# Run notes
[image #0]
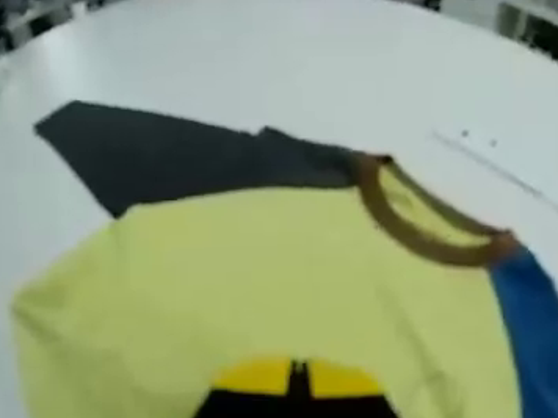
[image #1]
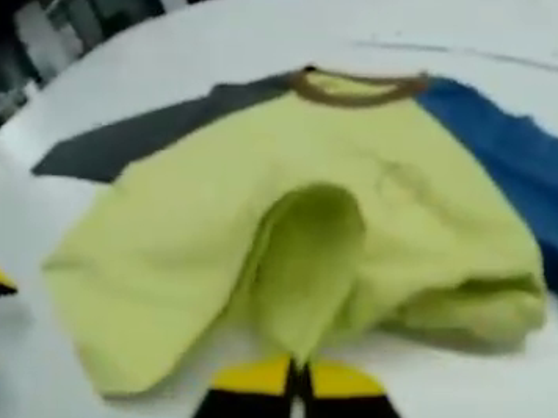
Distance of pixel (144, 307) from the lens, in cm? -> 17.6
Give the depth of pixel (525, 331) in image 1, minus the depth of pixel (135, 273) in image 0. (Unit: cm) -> -9.8
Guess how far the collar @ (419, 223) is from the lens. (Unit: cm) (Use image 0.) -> 22.6
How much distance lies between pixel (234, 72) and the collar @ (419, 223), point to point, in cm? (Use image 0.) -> 33.4
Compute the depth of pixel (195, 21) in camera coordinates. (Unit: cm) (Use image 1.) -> 84.8
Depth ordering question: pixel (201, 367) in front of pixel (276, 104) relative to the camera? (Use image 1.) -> Yes
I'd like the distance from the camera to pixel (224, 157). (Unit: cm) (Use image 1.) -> 26.9
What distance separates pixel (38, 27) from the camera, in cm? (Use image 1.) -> 379.2
